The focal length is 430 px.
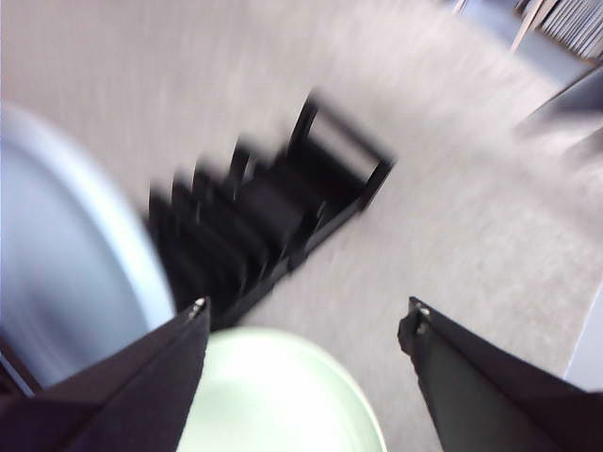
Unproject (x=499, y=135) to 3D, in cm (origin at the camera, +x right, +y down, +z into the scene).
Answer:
(29.5, -14.2, 66.4)

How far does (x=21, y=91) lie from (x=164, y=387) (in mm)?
484

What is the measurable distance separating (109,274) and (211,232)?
103 millimetres

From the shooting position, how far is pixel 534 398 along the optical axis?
0.244 feet

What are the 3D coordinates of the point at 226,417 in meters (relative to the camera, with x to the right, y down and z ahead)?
(-0.063, 0.148, 0.332)

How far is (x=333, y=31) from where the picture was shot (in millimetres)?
696

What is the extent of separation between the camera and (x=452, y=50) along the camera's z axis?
0.775 meters

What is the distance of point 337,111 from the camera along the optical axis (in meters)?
0.587

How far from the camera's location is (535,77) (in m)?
0.807

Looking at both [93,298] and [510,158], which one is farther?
[510,158]

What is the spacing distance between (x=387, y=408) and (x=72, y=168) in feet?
1.011

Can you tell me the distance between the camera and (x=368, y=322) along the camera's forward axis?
411 millimetres

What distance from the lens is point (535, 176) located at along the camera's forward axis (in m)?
0.626

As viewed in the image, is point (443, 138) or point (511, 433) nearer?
point (511, 433)

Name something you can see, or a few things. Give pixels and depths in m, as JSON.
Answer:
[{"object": "blue plate", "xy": [66, 265], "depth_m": 0.264}]

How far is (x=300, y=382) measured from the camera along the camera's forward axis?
0.355 m

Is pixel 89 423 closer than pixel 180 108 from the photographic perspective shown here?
Yes

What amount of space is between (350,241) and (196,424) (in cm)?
23.1
